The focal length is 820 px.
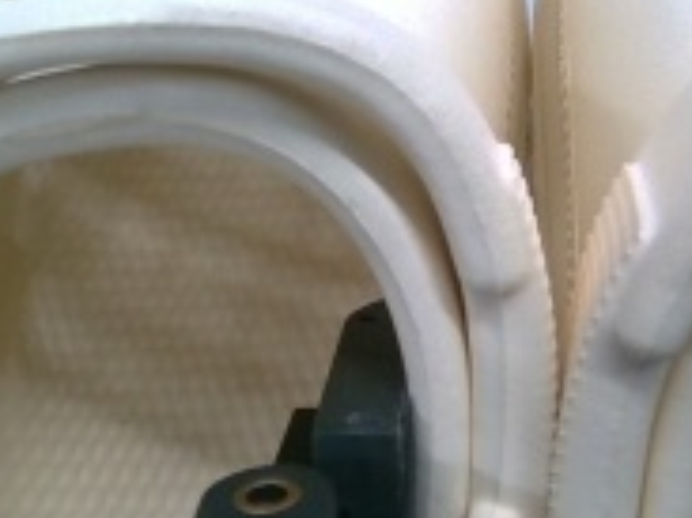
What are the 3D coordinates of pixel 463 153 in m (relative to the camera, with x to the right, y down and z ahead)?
(0.010, -0.009, 0.071)

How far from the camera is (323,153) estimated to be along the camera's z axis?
0.08 metres

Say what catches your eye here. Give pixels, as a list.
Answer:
- clogs [546, 330]

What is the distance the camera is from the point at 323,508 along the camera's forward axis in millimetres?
70

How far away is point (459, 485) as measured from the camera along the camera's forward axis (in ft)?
0.25

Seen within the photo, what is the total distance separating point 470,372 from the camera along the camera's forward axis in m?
0.08

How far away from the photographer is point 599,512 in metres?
0.07

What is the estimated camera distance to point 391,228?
7.6 cm

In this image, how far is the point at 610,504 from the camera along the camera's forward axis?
0.07 m

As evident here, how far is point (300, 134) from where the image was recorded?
0.08m

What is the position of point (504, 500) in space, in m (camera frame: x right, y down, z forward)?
(0.015, 0.023, 0.075)
